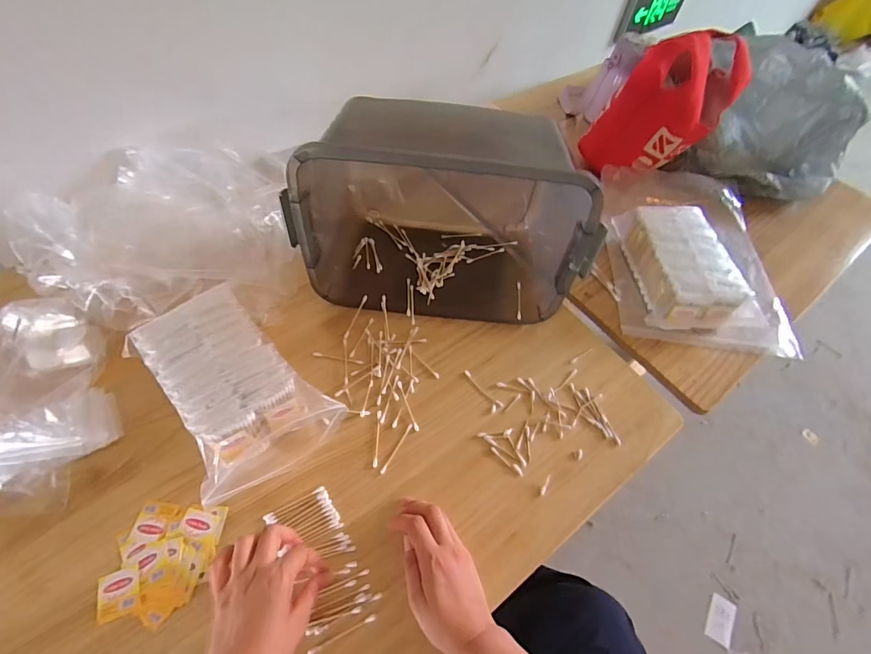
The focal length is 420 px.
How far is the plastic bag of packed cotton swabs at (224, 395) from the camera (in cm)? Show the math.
Endpoints: (195, 296), (282, 472)
Real span: about 24.5 cm
Span in pixels = sqrt((282 - 195)^2 + (472 - 296)^2) = 196 px
Distance from the camera = focal length * real span / span in pixels = 420 * 24.5 / 196 = 52.5 cm
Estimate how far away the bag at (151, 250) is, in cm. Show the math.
Endpoints: (9, 246), (286, 228)
Real span: about 41.2 cm
Span in pixels = sqrt((286 - 9)^2 + (246 - 228)^2) = 278 px
Distance from the camera = focal length * real span / span in pixels = 420 * 41.2 / 278 = 62.2 cm
